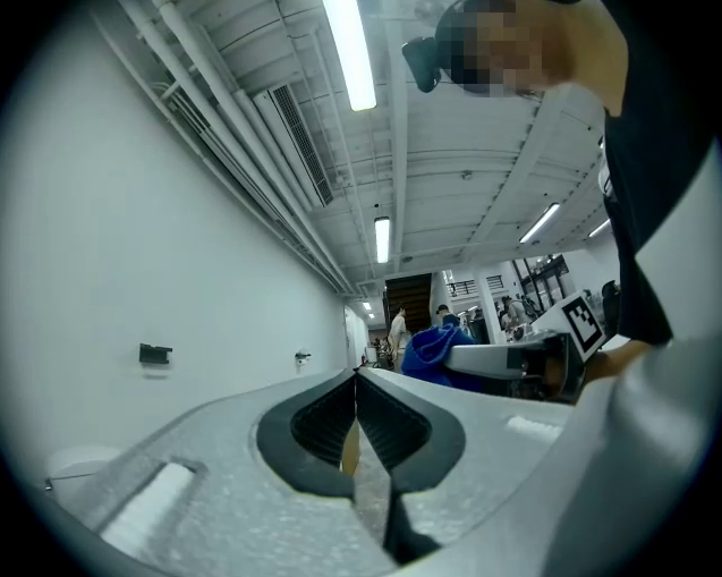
* **depth reading for the surface at (264,313) (cm):** 168
* **Euclidean the cloth @ (426,350)–the surface at (237,220) (cm):** 193
* **farther from lens, the cloth @ (426,350) or the surface at (423,295):** surface at (423,295)
* **the surface at (425,295) camera distance (cm):** 445
* **estimated depth of the surface at (237,220) (cm):** 140
